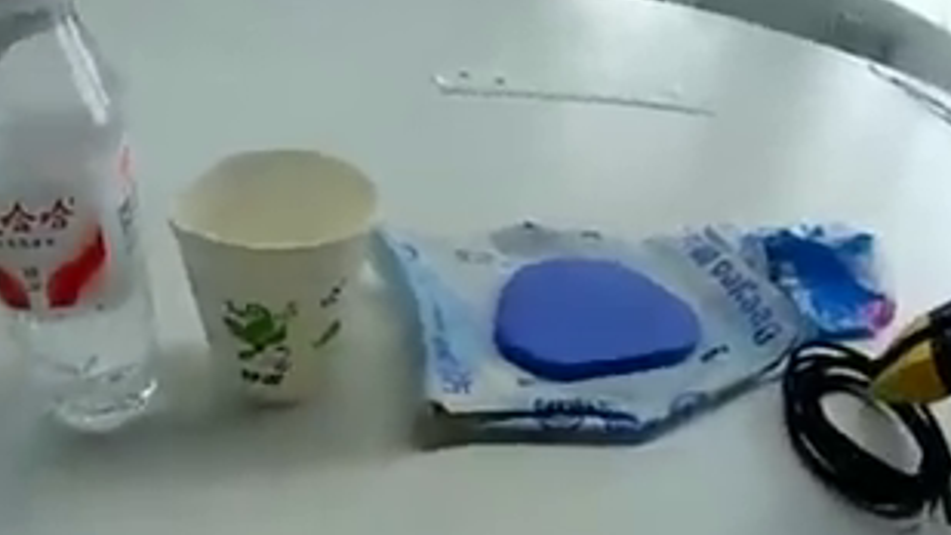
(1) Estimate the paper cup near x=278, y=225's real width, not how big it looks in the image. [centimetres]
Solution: 5.7 cm
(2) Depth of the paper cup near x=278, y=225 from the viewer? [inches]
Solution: 9.8 in
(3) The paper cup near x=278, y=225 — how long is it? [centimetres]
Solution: 9.6 cm
